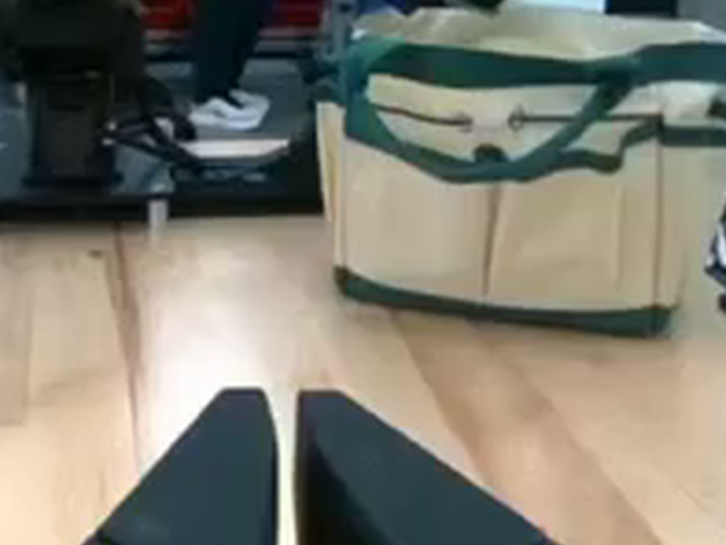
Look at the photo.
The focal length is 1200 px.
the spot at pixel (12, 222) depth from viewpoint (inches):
28.8
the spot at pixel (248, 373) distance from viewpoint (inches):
21.9
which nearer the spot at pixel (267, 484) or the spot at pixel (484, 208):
spot at pixel (267, 484)
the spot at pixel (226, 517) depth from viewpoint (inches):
3.1
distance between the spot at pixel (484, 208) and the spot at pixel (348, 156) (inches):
3.0
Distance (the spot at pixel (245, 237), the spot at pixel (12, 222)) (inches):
5.8
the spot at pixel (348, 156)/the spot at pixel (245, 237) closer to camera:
spot at pixel (348, 156)
